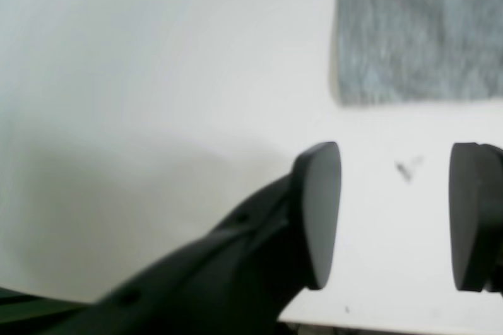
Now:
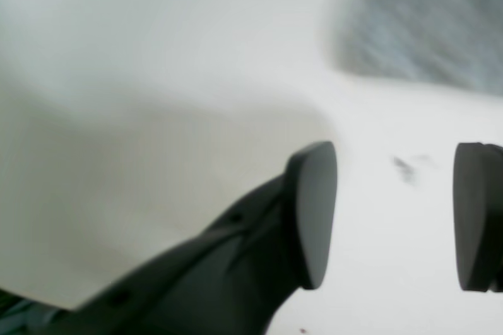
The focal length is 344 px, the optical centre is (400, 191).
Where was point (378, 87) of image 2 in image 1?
[375, 113]
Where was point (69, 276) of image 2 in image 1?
hidden
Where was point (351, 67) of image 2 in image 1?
[353, 103]
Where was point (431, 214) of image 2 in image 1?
[428, 202]
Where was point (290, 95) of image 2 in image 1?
[313, 131]
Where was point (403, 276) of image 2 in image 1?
[413, 254]
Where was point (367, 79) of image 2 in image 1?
[366, 109]
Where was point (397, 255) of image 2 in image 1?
[406, 239]
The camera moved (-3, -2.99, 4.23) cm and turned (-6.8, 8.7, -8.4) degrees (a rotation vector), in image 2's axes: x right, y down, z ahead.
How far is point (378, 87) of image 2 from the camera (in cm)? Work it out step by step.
In image 1: (375, 113)
Lens distortion: small
With the camera's turn undone = (375, 113) rotated by (6.8, -8.7, 8.4) degrees = (335, 60)
Parallax in x = 335 − 378 = -43 px
Pixels from centre = 335 − 400 = -65 px
Depth = (focal length × move right − pixels from centre × move ahead) / parallax = (344 × (-3) − (-65) × 4.23) / (-43) = (-1032 − (-274.95)) / (-43) = -757.05 / (-43) = 17.6 cm
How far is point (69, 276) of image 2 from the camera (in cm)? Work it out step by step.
In image 1: hidden, so can't triangulate
Depth ≈ 18.0 cm
